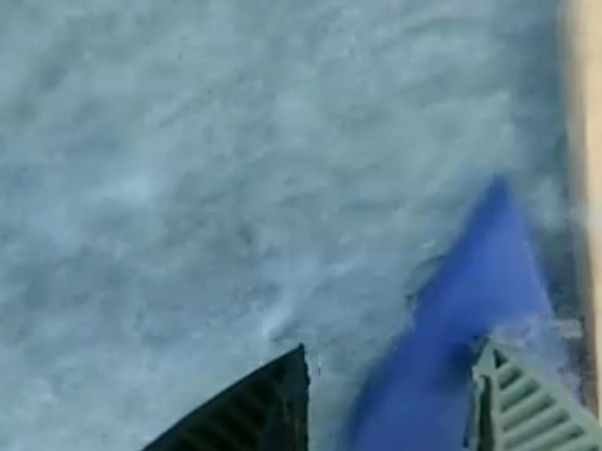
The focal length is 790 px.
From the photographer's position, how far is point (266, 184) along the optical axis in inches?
4.48

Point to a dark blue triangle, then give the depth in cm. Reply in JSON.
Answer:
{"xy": [445, 346], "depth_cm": 12.5}

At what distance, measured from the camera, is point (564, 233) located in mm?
120

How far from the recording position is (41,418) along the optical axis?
0.14 m

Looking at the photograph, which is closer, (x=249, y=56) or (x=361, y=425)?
(x=249, y=56)

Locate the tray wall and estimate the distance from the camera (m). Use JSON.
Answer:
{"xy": [594, 189], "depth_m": 0.112}

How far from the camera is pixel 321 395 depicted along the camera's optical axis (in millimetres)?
136

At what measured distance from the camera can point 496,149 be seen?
0.11 m

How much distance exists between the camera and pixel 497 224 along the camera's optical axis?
0.382 ft

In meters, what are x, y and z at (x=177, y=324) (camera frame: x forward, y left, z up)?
(0.127, 0.020, -0.016)

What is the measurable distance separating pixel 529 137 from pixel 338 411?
59mm

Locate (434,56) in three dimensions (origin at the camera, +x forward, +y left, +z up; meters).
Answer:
(0.105, -0.018, 0.022)

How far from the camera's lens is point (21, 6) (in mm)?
100

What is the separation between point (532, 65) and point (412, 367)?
51 mm

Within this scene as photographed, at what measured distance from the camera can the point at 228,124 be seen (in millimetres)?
109

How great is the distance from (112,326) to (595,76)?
8.0 centimetres

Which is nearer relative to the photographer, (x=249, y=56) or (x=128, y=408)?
(x=249, y=56)

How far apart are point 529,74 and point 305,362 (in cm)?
5.7
